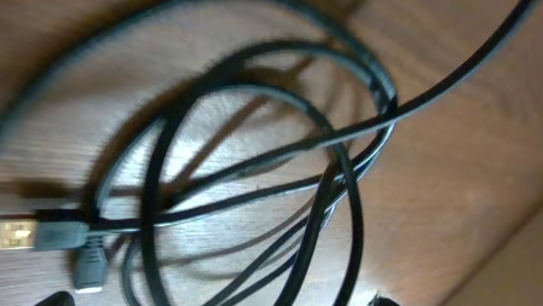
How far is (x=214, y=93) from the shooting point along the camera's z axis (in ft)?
0.53

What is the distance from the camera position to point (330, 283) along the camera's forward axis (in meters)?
0.36

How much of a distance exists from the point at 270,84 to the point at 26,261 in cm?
12.9

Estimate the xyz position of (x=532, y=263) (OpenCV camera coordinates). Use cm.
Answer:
(43.1, 18.3, 68.3)

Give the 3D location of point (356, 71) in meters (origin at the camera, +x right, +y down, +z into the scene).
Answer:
(0.041, -0.039, 0.199)

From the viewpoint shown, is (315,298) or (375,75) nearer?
(375,75)

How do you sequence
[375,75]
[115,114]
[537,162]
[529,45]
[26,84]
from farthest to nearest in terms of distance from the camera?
[537,162], [529,45], [375,75], [115,114], [26,84]

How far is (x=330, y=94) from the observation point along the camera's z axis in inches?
7.97

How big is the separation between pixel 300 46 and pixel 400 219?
0.24 meters

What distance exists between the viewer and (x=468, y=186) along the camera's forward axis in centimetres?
40.3

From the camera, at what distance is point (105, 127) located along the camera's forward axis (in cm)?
14.0

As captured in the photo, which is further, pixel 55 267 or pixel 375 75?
pixel 375 75

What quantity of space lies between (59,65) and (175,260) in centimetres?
12.7

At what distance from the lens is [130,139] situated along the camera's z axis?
149 mm

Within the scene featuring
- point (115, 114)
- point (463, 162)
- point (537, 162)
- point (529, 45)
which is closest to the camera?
point (115, 114)

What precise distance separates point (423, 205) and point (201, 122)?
266mm

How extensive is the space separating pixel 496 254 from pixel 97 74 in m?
0.76

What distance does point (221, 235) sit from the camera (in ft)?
0.72

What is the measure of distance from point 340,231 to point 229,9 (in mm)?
206

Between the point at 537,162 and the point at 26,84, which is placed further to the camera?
the point at 537,162

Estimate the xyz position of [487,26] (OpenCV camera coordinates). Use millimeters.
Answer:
(125, -74, 246)

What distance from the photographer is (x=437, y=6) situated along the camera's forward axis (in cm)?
20.9

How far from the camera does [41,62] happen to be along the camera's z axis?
115mm
